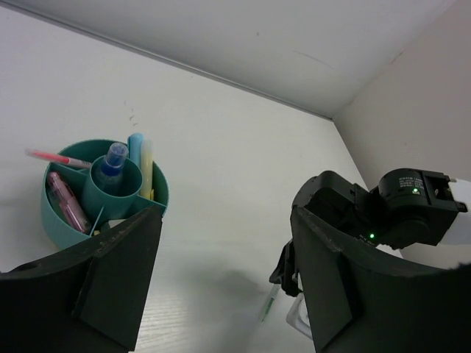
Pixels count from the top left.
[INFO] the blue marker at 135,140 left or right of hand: left
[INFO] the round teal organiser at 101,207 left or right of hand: left
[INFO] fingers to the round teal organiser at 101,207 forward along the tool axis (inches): 4.3
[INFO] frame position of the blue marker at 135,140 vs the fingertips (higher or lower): higher
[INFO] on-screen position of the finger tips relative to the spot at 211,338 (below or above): above
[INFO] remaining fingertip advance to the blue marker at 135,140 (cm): 20.4
